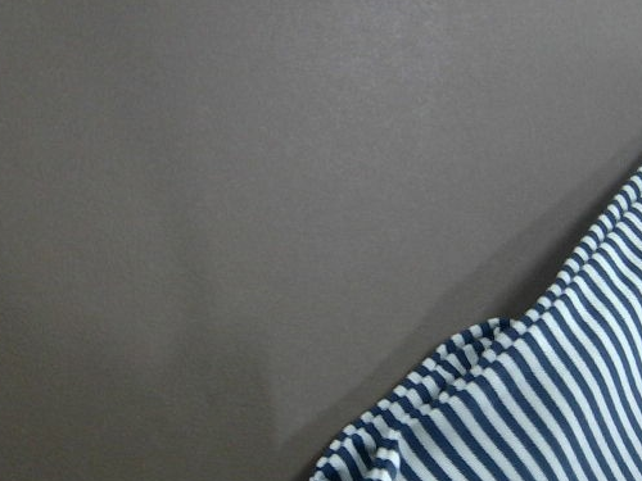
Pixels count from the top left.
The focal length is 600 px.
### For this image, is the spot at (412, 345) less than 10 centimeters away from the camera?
No

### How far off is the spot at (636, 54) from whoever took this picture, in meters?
Around 0.232 meters

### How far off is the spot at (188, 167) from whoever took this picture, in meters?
Around 0.160 meters

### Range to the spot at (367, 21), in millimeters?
Around 187 millimeters

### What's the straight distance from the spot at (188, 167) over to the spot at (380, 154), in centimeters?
Around 5.9 centimeters

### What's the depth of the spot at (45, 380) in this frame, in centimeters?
Around 14.1 centimeters

